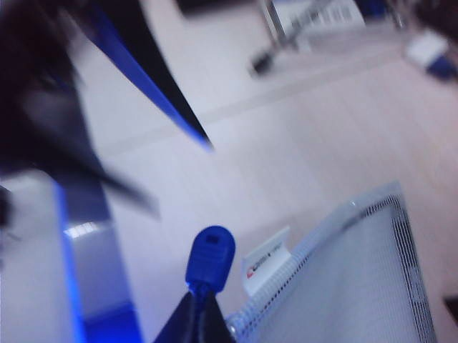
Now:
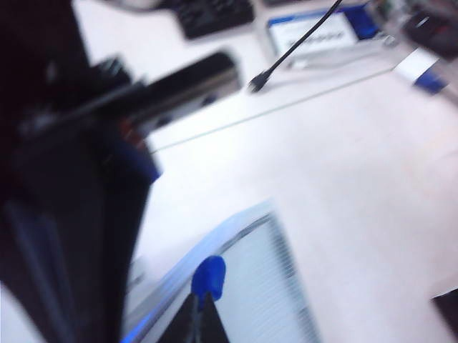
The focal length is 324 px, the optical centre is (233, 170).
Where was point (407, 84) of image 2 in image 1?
[419, 69]
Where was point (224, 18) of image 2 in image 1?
out of view
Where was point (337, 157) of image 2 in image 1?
[344, 145]
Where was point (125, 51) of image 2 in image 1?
hidden
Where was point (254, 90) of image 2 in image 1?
[257, 73]
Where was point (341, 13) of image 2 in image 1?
out of view
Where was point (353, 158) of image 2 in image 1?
[361, 147]
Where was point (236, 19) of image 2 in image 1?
out of view
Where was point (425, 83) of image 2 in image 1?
[438, 68]
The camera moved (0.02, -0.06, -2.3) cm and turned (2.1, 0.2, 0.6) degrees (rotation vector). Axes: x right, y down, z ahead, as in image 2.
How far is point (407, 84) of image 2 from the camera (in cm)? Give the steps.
Match in image 1: (419, 69)
Lens distortion: small
Without the rotation = (419, 69) rotated by (-2.1, -0.2, -0.6) degrees = (415, 80)
Parallax in x = 415 − 407 = 8 px, too small to triangulate
Depth by eye ≈ 53.1 cm
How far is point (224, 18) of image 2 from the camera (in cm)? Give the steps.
Match in image 1: out of view, so can't triangulate
Depth by eye ≈ 58.0 cm
